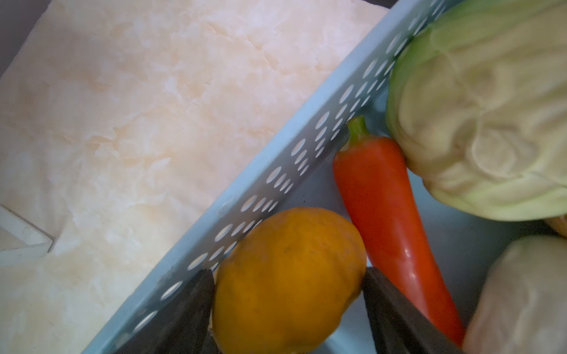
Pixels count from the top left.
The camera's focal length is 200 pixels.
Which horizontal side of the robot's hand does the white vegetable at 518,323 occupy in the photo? right
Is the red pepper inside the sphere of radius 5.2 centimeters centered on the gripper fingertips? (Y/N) N
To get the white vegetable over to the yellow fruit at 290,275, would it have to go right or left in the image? left
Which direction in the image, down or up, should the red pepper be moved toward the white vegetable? down
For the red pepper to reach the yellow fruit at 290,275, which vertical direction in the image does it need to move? down
